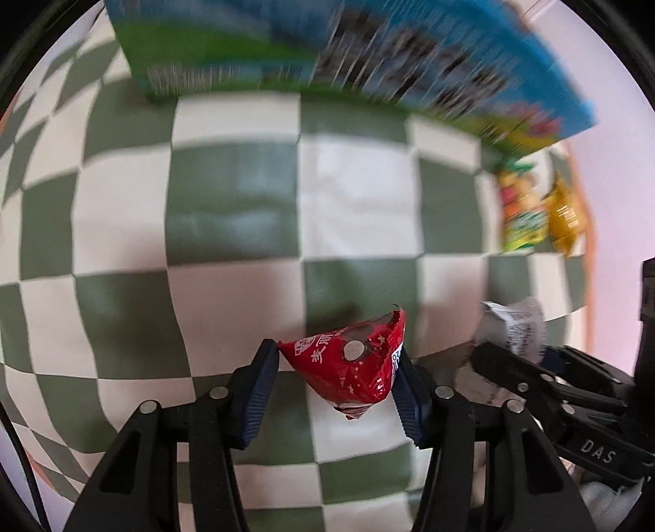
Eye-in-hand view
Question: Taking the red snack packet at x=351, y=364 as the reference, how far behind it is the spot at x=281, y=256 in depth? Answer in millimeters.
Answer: around 64 mm

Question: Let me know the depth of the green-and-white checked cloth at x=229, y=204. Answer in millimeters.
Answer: around 136 mm

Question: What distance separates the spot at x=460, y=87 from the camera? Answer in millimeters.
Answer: around 108 mm

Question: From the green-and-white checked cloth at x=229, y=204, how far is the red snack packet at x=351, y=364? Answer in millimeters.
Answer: around 112 mm

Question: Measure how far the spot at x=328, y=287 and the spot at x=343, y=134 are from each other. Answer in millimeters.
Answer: around 104 mm

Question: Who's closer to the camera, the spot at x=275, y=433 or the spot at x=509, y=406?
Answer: the spot at x=509, y=406

